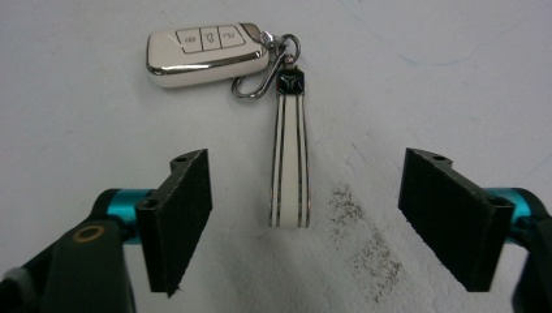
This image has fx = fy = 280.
Report the longest visible dimension of the fob at pixel (199, 55).
A: 9 centimeters B: 6 centimeters
Answer:
B
Depth to the fob at pixel (199, 55), please.
A: 10 centimeters B: 7 centimeters C: 15 centimeters
Answer:
C
